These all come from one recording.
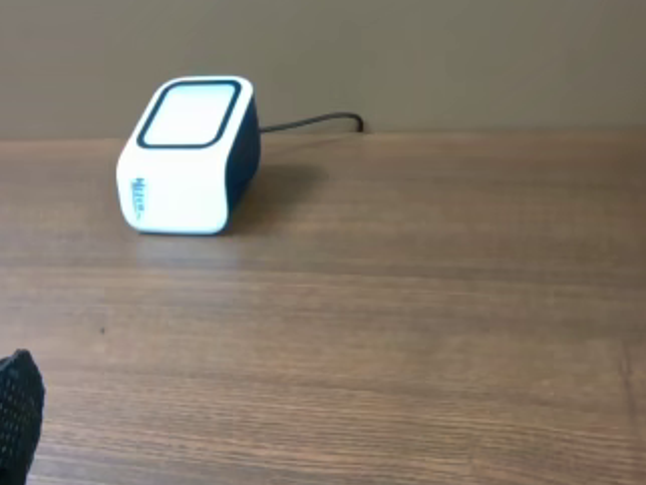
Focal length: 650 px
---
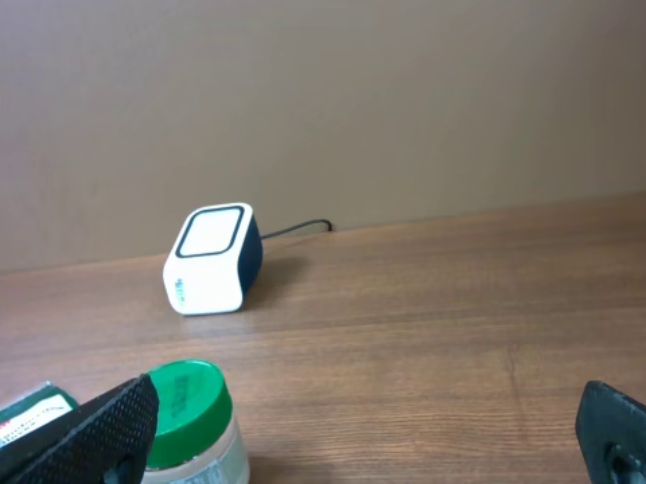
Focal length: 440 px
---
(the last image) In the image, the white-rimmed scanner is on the left.
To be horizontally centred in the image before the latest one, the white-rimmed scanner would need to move right.
